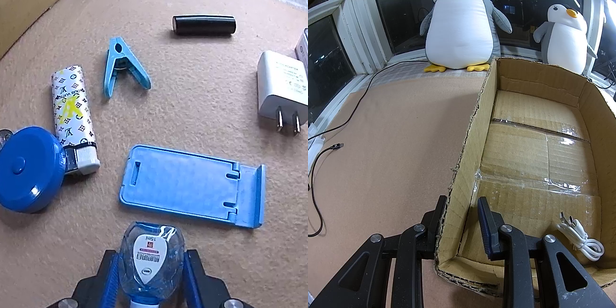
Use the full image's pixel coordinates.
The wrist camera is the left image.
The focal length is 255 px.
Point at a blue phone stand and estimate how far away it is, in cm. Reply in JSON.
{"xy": [192, 191], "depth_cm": 13.5}
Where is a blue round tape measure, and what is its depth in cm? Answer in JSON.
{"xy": [26, 170], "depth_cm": 12.5}
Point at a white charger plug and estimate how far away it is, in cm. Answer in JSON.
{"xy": [284, 92], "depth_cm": 13.4}
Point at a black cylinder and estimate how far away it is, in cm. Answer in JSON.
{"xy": [203, 26], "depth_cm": 17.1}
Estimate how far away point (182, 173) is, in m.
0.138
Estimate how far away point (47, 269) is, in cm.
12.6
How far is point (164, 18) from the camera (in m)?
0.189
